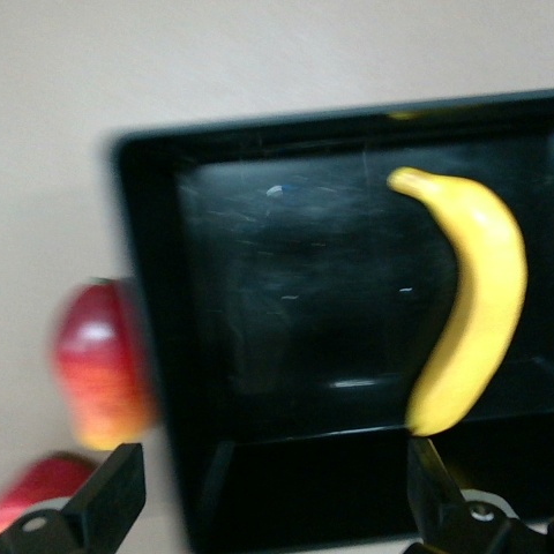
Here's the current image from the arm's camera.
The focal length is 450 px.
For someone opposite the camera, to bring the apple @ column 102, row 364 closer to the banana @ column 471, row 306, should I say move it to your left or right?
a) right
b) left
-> b
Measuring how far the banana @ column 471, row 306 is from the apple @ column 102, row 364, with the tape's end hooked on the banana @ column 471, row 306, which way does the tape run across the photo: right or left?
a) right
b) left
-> b
